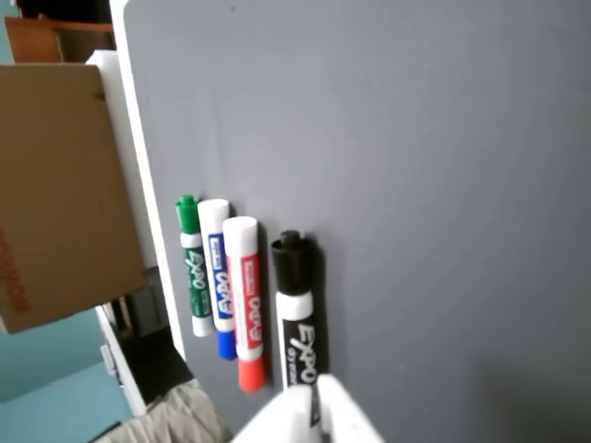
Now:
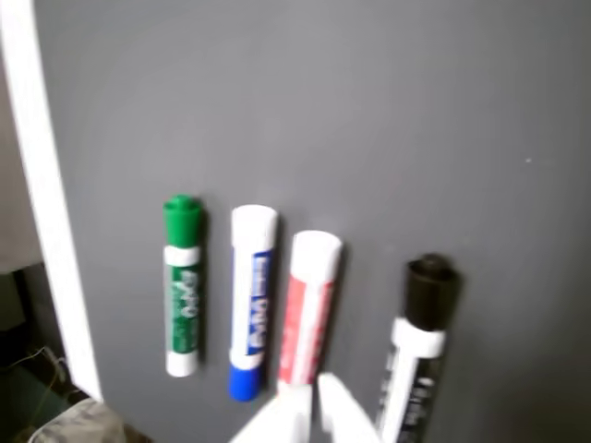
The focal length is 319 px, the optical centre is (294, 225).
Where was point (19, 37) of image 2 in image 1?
[127, 94]
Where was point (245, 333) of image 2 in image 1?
[215, 300]
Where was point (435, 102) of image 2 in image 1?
[279, 105]
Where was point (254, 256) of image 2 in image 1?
[209, 237]
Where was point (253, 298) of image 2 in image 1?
[215, 271]
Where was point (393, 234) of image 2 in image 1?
[282, 217]
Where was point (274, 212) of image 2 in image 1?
[227, 203]
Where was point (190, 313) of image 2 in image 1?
[198, 285]
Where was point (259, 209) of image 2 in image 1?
[216, 202]
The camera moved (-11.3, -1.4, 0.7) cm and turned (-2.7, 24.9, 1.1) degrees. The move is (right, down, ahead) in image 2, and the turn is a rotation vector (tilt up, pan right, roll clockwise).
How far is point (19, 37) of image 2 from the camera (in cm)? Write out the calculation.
Match in image 1: (127, 94)
Lens distortion: too large to triangulate
Depth by eye ~ 22.5 cm
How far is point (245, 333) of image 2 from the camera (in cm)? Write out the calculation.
Match in image 1: (215, 300)
Lens distortion: small
Corrected for the turn = (215, 300) rotated by (2.7, -24.9, -1.1) degrees = (42, 304)
Parallax in x = 42 - 245 = -203 px
Pixels from centre = 42 - 294 = -252 px
Depth = (focal length * move right - pixels from centre * move ahead) / parallax = (319 * (-11.3) - (-252) * 0.7) / (-203) = (-3604.7 - (-176.4)) / (-203) = -3428.3 / (-203) = 16.9 cm
